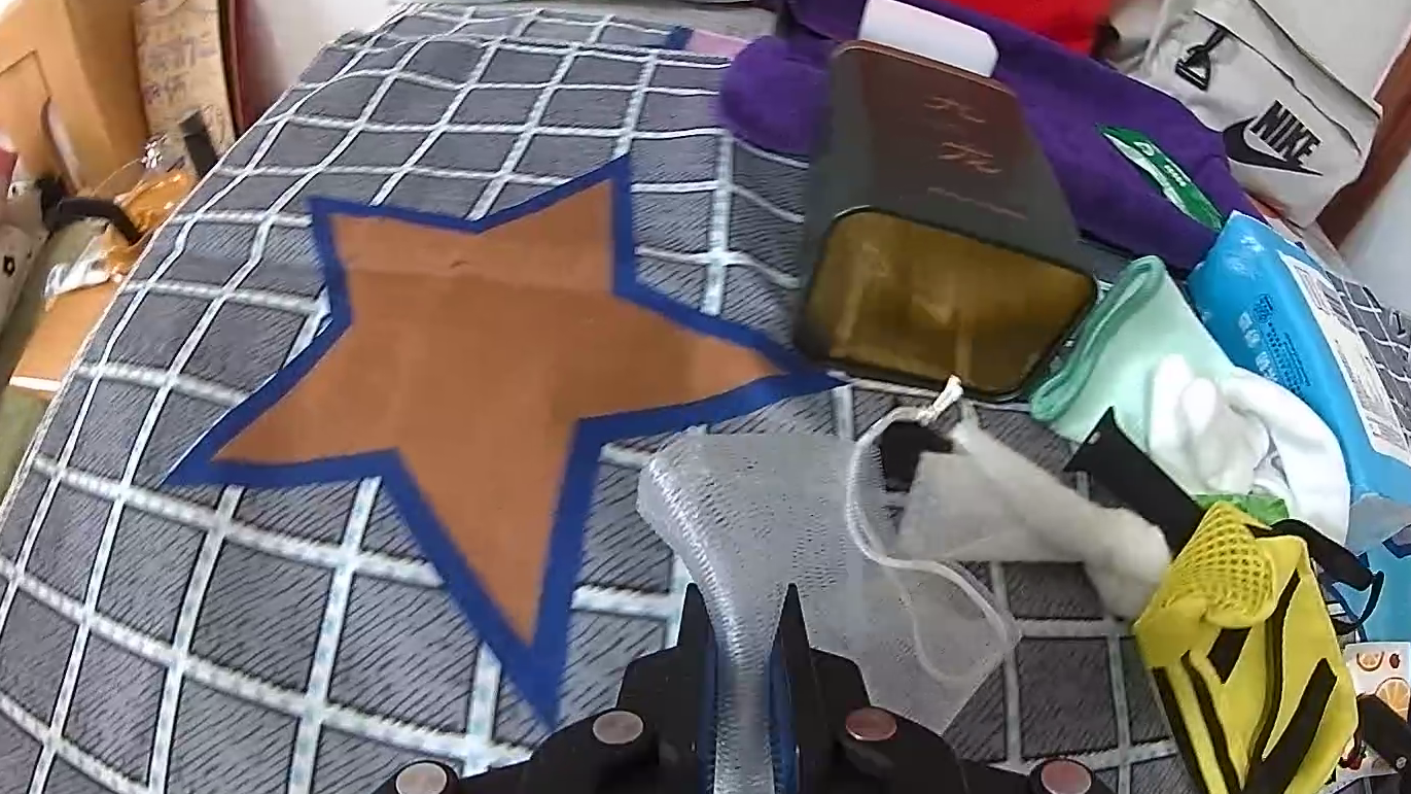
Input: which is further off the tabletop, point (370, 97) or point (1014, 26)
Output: The one that's higher is point (1014, 26).
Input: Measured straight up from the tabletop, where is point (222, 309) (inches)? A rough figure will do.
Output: Relative to the tabletop, the height of point (222, 309) is 0 inches.
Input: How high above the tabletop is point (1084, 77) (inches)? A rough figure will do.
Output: Relative to the tabletop, the height of point (1084, 77) is 1 inch.
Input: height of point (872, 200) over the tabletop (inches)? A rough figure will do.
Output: Relative to the tabletop, the height of point (872, 200) is 2 inches.
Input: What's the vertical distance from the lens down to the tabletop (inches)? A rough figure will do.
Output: The lens's height over the tabletop is 6 inches.
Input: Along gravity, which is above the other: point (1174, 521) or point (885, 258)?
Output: The one that's higher is point (885, 258).
